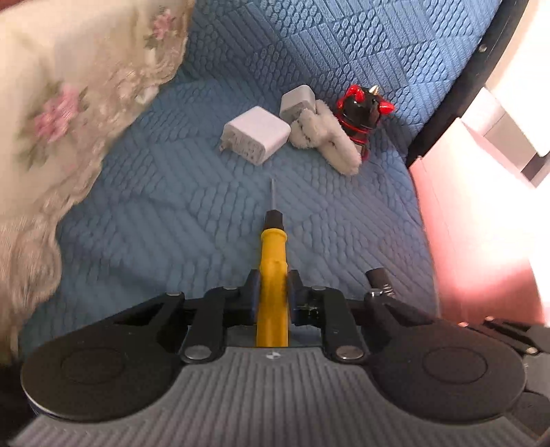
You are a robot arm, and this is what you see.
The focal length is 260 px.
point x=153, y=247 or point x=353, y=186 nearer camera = point x=153, y=247
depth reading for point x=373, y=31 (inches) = 9.4
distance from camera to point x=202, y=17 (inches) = 9.3
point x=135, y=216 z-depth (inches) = 7.2
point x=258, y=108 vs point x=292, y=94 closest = point x=258, y=108
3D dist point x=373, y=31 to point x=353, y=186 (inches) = 7.9
